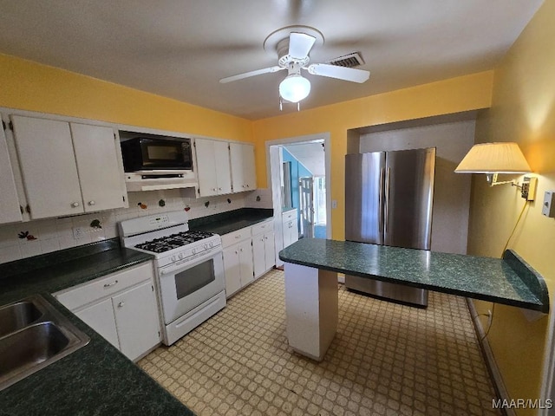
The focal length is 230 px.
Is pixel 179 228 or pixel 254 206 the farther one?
pixel 254 206

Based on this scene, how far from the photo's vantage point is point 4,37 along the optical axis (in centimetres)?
138

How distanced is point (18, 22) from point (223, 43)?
1.09 metres

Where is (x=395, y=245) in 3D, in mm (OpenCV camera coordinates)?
(1346, 429, 2615)

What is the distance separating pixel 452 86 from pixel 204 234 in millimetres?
3017

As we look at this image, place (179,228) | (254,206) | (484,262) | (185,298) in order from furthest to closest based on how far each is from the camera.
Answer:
(254,206)
(179,228)
(185,298)
(484,262)

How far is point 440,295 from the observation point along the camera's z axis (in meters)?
2.85

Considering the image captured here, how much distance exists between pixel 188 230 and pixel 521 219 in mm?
3047

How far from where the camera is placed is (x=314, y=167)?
5.45m

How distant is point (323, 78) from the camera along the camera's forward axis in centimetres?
216

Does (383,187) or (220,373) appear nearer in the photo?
(220,373)

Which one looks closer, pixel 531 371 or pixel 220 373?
pixel 531 371

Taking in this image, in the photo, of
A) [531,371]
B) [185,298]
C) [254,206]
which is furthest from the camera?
[254,206]

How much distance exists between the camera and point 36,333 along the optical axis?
1126 mm

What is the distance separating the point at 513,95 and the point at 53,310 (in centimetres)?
322

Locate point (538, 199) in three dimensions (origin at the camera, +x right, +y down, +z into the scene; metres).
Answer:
(1.44, -0.05, 1.27)

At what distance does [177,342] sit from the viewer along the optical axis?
7.27ft

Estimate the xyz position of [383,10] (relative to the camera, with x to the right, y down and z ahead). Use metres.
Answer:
(0.60, -1.11, 1.29)

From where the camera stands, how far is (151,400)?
70cm

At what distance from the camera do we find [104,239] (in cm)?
221

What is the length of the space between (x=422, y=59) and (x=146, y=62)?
219cm

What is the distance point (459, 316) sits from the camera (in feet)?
7.94

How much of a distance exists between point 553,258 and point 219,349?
2.35m
